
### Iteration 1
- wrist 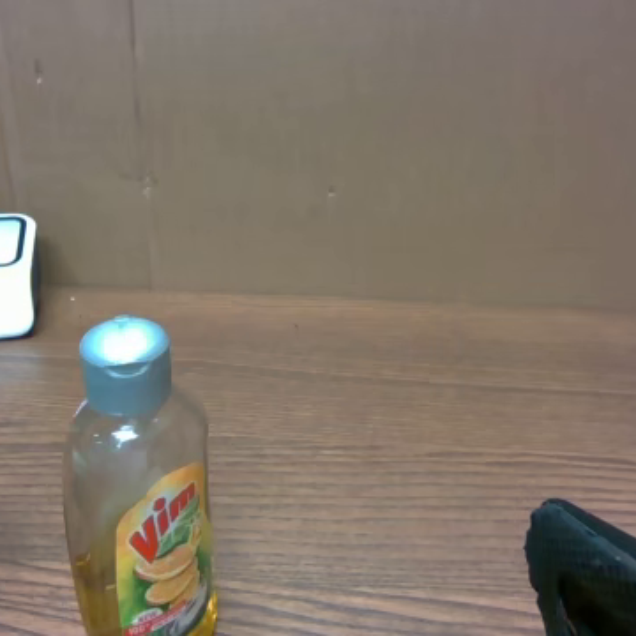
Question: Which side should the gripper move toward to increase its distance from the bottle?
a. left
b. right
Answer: b

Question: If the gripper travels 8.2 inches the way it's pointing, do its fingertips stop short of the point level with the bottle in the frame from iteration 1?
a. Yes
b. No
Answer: b


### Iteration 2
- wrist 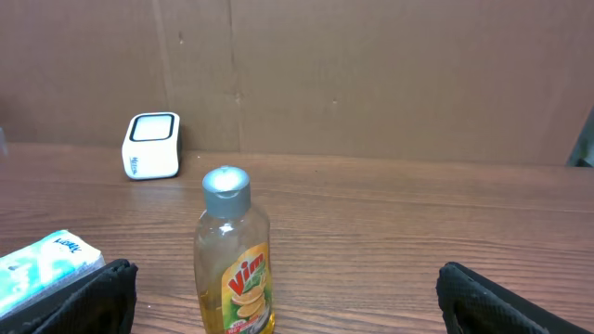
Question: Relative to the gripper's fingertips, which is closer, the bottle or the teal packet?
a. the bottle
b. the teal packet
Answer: a

